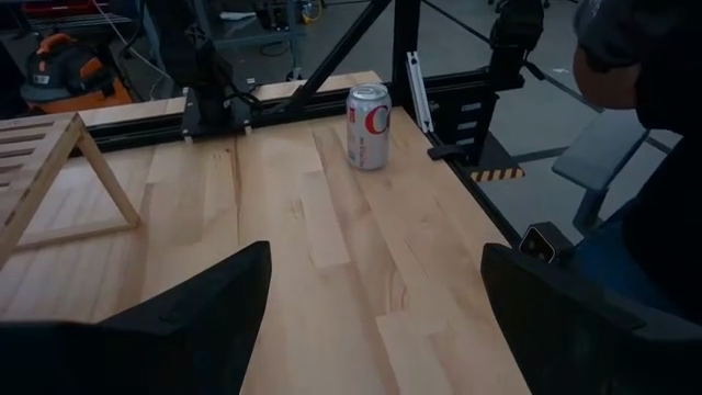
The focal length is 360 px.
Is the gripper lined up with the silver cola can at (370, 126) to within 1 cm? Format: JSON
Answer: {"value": false}
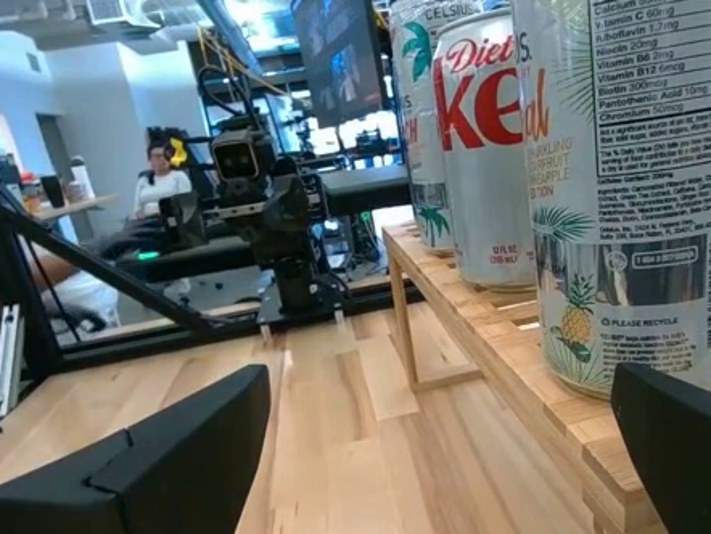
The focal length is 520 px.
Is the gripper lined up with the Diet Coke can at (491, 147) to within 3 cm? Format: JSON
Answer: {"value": false}
